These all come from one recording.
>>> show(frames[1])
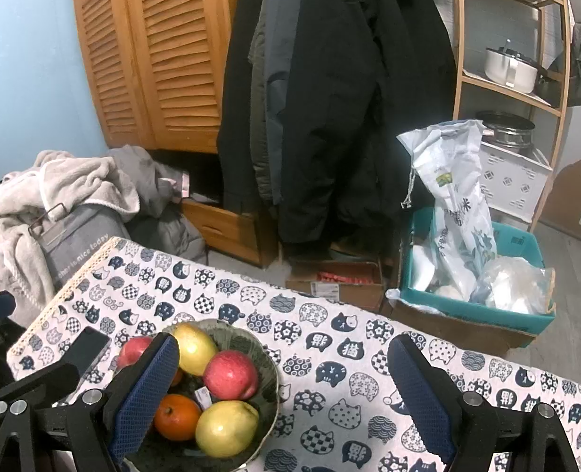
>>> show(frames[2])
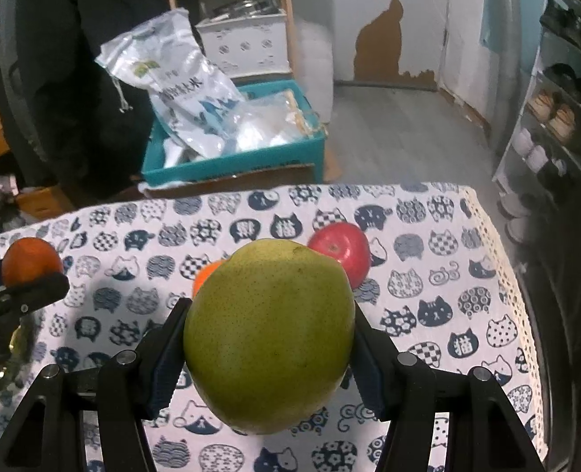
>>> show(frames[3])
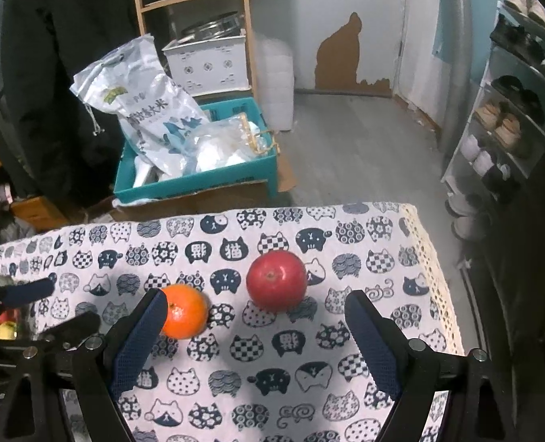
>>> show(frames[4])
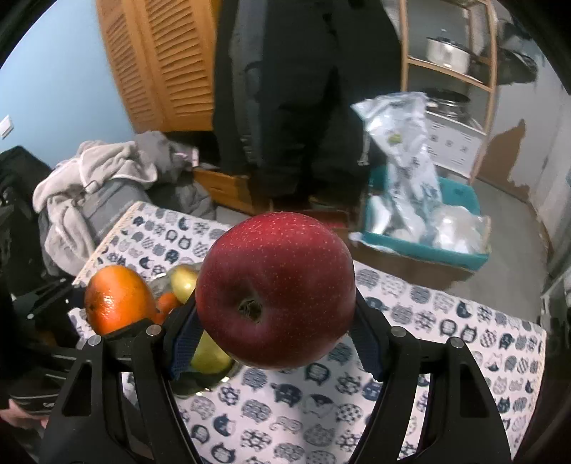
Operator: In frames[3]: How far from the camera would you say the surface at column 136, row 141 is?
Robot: Roughly 0.478 m.
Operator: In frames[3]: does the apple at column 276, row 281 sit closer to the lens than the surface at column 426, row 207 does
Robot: yes
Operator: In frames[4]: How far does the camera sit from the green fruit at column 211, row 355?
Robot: Depth: 0.257 m.
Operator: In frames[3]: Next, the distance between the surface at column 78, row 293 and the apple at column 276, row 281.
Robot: Somewhere around 0.300 m.
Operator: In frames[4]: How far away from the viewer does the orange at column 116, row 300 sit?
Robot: I'd estimate 0.116 m.
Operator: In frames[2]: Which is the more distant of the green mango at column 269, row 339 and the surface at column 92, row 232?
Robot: the surface at column 92, row 232
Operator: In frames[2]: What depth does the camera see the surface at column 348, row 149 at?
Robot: Looks like 1.039 m.
